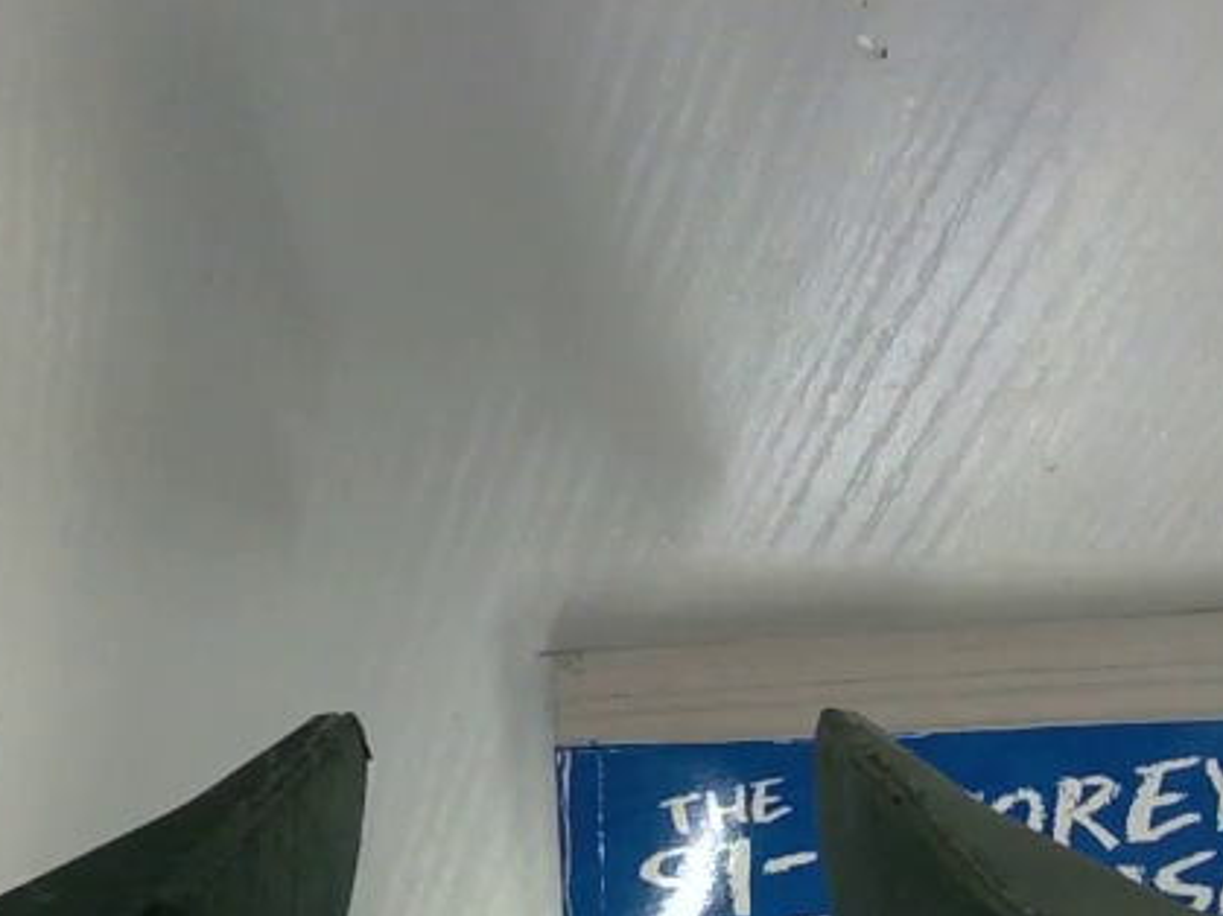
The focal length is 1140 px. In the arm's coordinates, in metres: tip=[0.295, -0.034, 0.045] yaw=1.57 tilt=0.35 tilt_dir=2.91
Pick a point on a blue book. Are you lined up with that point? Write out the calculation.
Blue book: pixel (1221, 757)
Going straight down, the gripper lands at: (570, 612)
Gap right in the image: about 0.095 m
Gap up in the image: about -0.015 m
Image right, in the arm's axes = (cos(yaw), sin(yaw)) = (cos(1.57), sin(1.57)) = (0.001, 1.000)
Image up, in the arm's axes = (-sin(yaw), cos(yaw)) = (-1.000, 0.001)
Move = gap right * image right + gap up * image up = 0.095 * (0.001, 1.000) + (-0.015) * (-1.000, 0.001) = (0.015, 0.095) m
Goal = tip + move = (0.295, -0.034) + (0.015, 0.095) = (0.310, 0.061) m
Distance to move = sqrt(0.015^2 + 0.095^2) = 0.096 m
Lined up (within 0.02 m)? 0.096 >= 0.02, so no
